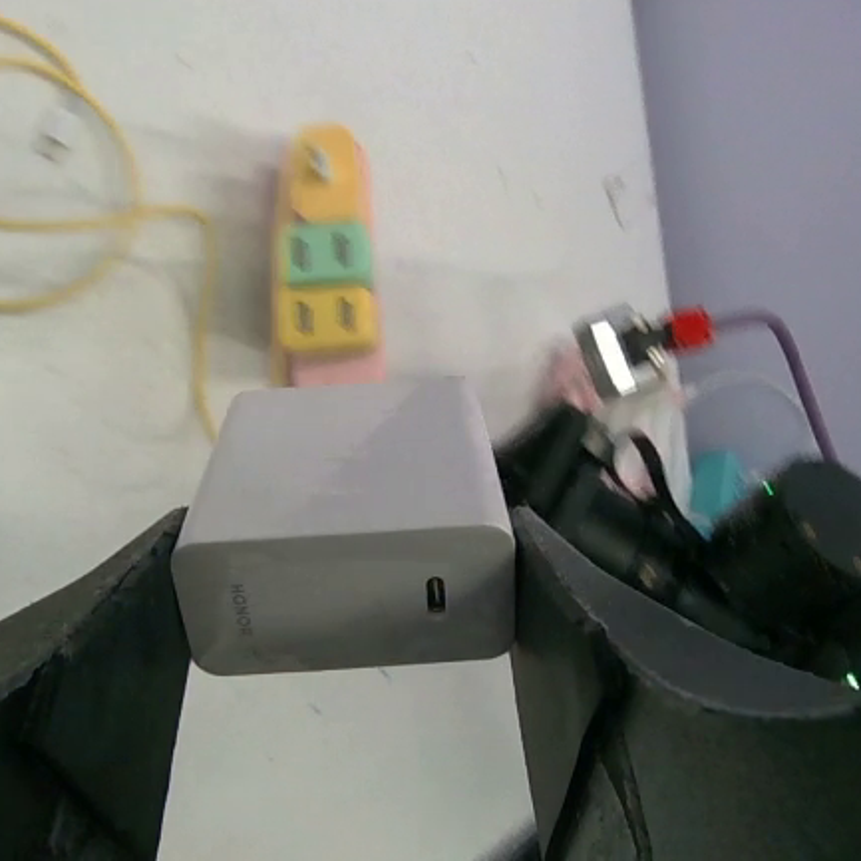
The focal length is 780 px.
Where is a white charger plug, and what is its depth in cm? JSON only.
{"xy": [348, 541], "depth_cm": 11.6}
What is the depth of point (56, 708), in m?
0.078
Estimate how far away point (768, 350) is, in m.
0.742
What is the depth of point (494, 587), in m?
0.120
